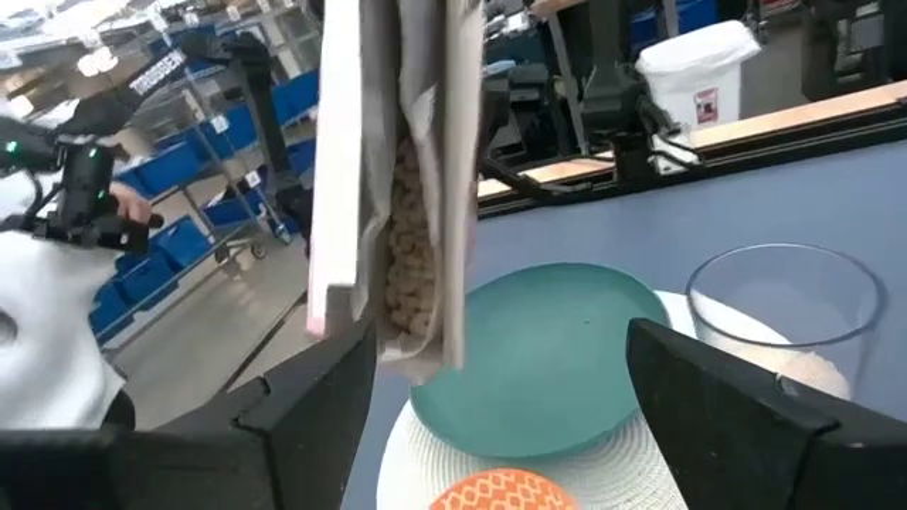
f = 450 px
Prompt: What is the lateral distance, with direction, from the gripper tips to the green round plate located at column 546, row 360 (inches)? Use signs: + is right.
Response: 3.1

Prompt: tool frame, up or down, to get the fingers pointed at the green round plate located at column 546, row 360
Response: down

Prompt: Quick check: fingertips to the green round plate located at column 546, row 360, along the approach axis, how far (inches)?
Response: 11.4

